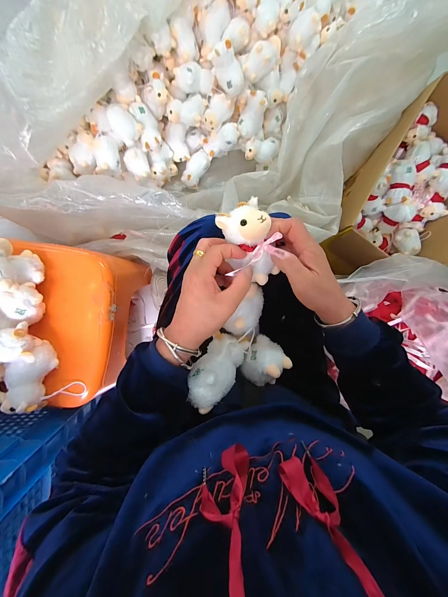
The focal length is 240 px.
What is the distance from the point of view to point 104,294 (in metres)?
0.498

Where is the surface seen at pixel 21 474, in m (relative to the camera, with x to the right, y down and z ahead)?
(-0.310, 0.271, 0.375)

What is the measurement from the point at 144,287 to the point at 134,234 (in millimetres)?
200

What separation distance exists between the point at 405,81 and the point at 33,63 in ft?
3.179

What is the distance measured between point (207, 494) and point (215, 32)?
0.983 meters

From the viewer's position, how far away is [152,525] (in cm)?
21.3

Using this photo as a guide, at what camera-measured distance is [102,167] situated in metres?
0.646

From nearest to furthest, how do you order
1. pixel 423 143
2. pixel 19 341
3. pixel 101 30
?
pixel 19 341 → pixel 101 30 → pixel 423 143

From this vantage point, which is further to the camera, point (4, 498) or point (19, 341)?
point (19, 341)

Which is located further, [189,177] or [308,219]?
[189,177]

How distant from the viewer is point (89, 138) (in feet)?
2.106

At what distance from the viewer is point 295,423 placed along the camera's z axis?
0.324m

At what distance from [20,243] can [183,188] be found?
49.9 cm

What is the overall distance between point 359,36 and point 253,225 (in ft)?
2.260

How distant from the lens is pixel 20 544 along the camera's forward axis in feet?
0.771

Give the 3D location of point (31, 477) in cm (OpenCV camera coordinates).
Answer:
(-31.4, 29.2, 40.0)

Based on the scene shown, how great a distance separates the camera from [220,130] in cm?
74.7

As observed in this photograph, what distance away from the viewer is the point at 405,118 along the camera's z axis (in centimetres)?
68.8

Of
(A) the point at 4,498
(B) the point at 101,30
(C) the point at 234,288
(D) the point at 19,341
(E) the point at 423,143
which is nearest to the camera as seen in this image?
(C) the point at 234,288

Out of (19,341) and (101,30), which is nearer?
(19,341)

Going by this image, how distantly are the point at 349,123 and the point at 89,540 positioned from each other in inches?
33.55

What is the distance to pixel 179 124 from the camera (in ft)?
2.390

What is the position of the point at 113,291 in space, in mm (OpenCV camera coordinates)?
(-231, -14, 513)
